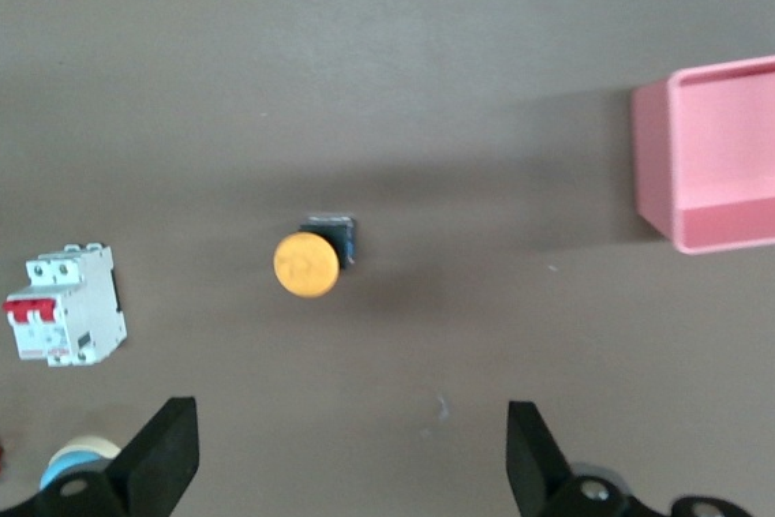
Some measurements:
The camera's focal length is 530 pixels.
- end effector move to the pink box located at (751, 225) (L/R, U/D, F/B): 24 cm right / 4 cm up / 18 cm forward
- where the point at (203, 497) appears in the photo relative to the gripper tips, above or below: below
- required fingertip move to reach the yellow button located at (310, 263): 4 cm left / 2 cm up / 15 cm forward
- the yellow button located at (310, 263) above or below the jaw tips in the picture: above
